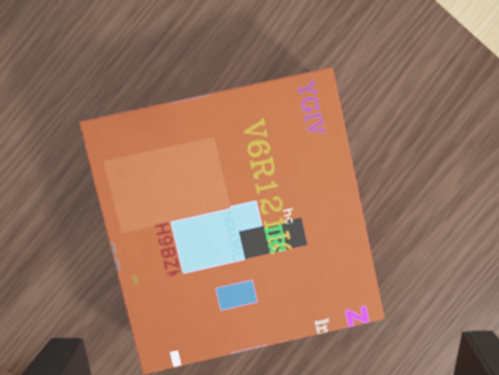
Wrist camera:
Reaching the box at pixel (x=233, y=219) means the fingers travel one inch to the left, zero inches up and four inches forward.
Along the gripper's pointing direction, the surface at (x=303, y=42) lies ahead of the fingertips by six inches.
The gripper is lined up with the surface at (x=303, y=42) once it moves one inch to the right and three inches up.
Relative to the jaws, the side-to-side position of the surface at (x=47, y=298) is five inches to the left.
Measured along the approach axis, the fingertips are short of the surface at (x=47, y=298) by four inches.
